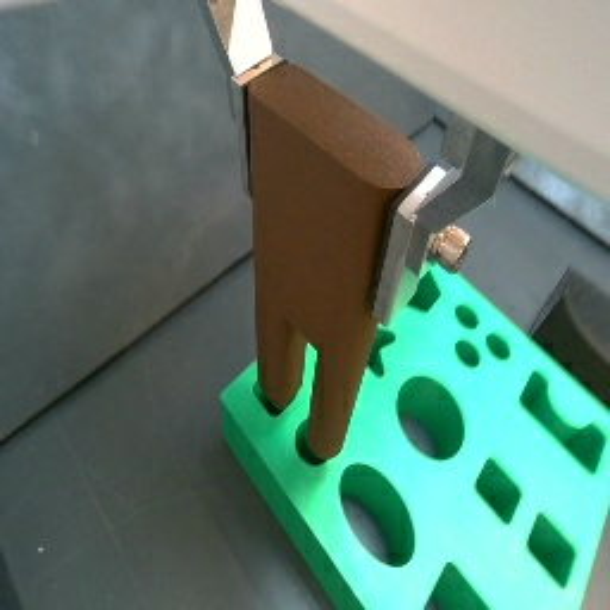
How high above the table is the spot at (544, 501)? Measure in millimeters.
Relative to the table, the height of the spot at (544, 501) is 49mm.

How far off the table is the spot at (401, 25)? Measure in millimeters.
The spot at (401, 25) is 264mm above the table.

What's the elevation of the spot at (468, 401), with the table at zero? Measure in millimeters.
Relative to the table, the height of the spot at (468, 401) is 50mm.

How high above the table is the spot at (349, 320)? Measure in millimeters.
Measured up from the table, the spot at (349, 320) is at 177mm.

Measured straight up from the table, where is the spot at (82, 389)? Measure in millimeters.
Measured up from the table, the spot at (82, 389) is at 0mm.

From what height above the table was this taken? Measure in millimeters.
The lens's height over the table is 290mm.

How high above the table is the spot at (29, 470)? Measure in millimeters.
The spot at (29, 470) is 0mm above the table.

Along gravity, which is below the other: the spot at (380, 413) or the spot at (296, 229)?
The one that's lower is the spot at (380, 413).

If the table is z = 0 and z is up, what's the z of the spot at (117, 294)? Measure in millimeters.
The spot at (117, 294) is 31mm above the table.

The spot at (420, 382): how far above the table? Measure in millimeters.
Measured up from the table, the spot at (420, 382) is at 42mm.

